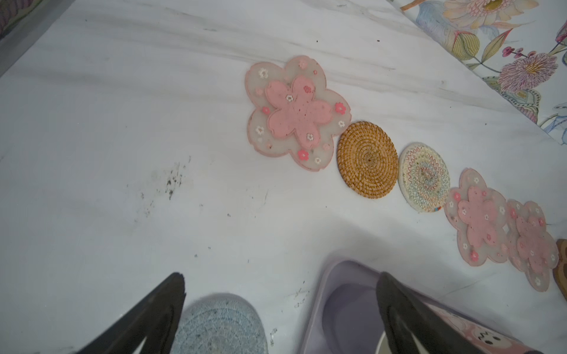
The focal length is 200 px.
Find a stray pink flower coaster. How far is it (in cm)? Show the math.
Pixel: (302, 113)
Endpoints: (296, 57), (301, 166)
Apparent span = √((301 − 296)² + (166 − 57)²) = 109 px
Real span ≈ 14.9 cm
Depth = focal length × real span / apparent span = 200 × 14.9 / 109 = 27.3 cm
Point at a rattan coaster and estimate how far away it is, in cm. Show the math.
Pixel: (367, 156)
Endpoints: (367, 122), (367, 197)
Apparent span = 197 − 122 = 75 px
Real span ≈ 10.7 cm
Depth = focal length × real span / apparent span = 200 × 10.7 / 75 = 28.5 cm
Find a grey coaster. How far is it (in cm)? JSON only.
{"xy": [219, 327], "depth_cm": 20.1}
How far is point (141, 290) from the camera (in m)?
0.19
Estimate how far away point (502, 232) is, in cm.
35.6
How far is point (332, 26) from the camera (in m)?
0.32
